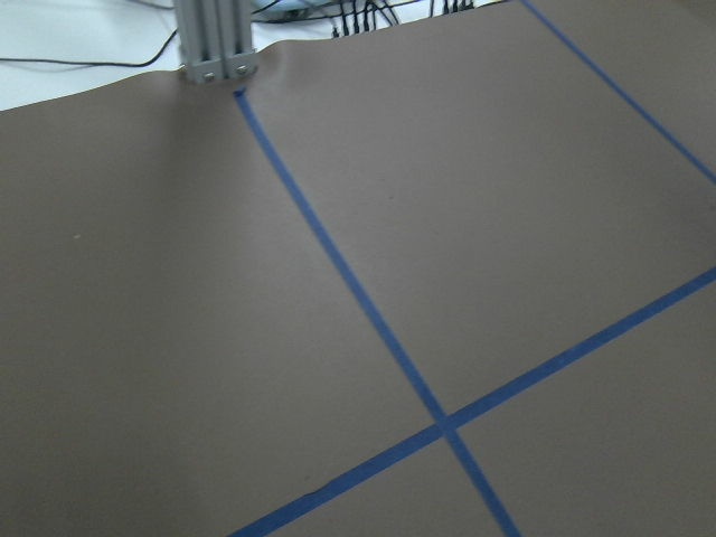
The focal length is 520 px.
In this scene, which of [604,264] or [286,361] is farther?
[604,264]

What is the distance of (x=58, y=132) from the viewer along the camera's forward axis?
1.458 feet

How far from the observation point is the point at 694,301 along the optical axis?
439 millimetres

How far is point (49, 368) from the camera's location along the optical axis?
1.119 feet

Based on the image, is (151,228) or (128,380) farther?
(151,228)

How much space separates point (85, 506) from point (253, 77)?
1.288ft

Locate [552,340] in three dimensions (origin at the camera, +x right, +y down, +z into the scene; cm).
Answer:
(15.0, 5.4, 40.1)

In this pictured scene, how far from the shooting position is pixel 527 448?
0.355m

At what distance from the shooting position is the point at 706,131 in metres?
0.563

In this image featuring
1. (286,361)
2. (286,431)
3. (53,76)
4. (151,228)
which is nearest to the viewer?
(286,431)

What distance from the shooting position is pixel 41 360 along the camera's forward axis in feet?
1.126

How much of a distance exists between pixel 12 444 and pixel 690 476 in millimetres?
446

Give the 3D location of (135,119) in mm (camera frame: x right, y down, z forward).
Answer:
(-198, -135, 463)

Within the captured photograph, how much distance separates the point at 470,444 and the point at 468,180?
0.782ft

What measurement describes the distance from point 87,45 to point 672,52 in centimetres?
73.2

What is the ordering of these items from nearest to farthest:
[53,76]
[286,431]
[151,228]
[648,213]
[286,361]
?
[286,431] → [286,361] → [151,228] → [648,213] → [53,76]

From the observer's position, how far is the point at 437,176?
0.475m

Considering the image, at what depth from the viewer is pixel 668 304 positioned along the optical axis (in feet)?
1.423

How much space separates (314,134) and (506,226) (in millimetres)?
193

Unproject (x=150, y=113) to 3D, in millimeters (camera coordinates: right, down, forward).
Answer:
(-187, -142, 469)

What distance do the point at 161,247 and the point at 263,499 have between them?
0.657 ft

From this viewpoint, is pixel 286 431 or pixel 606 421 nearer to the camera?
pixel 286 431

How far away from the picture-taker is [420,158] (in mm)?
484
